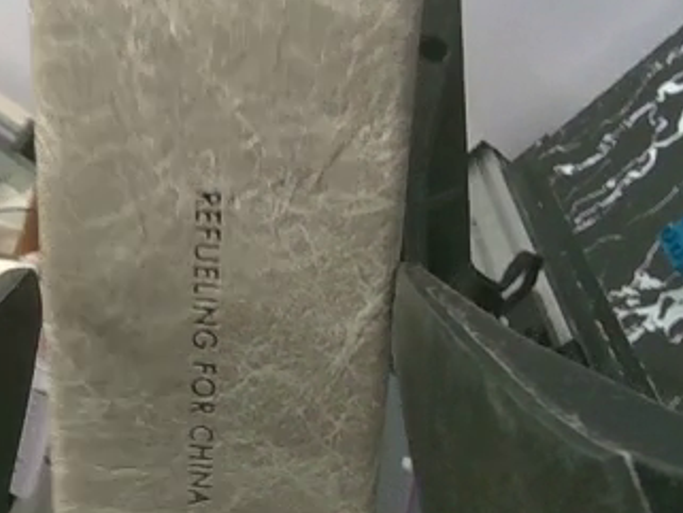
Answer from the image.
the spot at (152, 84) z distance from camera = 6 inches
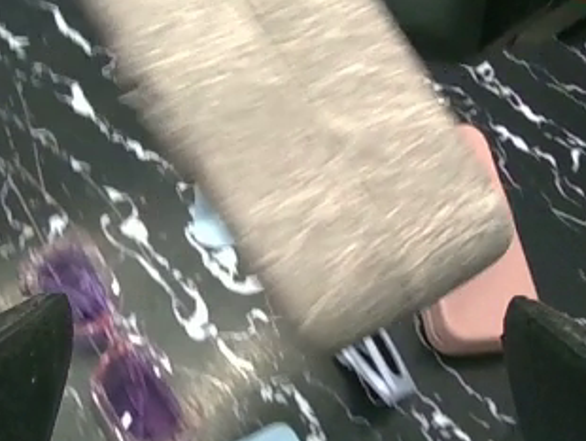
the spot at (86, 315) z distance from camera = 18 inches
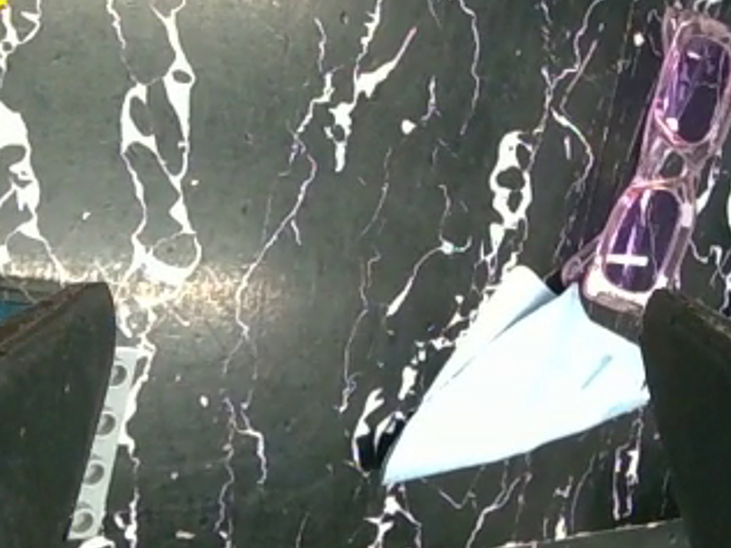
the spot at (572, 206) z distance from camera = 17 inches
